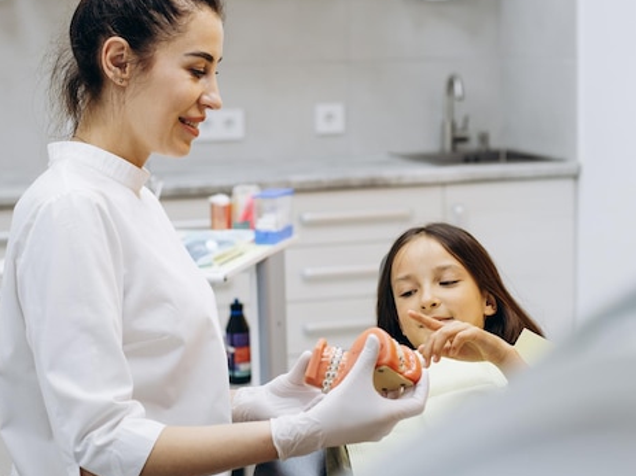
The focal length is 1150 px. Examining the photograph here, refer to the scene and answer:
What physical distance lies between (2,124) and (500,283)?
247 cm

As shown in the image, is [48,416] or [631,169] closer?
[48,416]

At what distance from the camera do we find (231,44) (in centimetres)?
427

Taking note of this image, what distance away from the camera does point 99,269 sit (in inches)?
53.9

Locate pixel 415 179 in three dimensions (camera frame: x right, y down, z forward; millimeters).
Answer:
(325, -197, 3805)

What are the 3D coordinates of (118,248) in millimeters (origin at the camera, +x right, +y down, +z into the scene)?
(-247, 14, 1429)

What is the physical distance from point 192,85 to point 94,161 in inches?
6.5

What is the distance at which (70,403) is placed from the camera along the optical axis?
4.42ft

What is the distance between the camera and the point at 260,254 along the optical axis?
259 centimetres

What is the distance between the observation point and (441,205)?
12.7 ft

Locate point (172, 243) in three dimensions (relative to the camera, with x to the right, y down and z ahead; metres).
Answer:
(-0.20, 0.01, 1.58)

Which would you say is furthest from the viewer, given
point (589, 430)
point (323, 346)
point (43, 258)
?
point (323, 346)

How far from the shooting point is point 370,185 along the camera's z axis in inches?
149

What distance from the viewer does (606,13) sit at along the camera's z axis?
148 inches

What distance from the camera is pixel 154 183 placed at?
3611 mm

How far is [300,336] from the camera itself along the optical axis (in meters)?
3.81

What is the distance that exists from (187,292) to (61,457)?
0.26m

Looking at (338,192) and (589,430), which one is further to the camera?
(338,192)

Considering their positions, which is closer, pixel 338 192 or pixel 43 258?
pixel 43 258

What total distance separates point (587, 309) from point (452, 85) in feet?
13.5

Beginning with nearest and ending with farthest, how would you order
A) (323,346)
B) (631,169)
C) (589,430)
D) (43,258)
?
(589,430)
(43,258)
(323,346)
(631,169)

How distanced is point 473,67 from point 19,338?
10.8 ft

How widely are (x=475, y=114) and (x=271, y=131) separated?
84 cm
